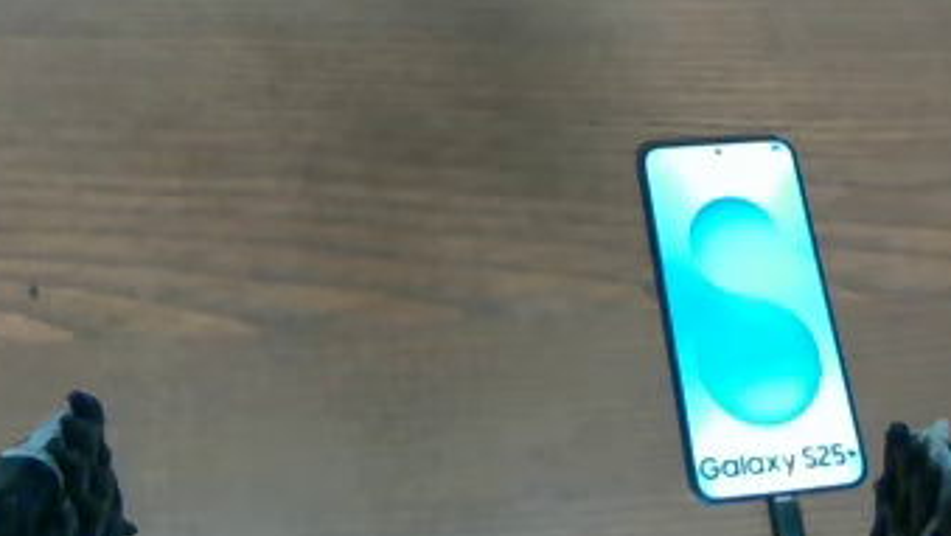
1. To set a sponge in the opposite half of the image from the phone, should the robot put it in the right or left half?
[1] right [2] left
[2] left
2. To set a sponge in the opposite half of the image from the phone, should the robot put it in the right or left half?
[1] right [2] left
[2] left
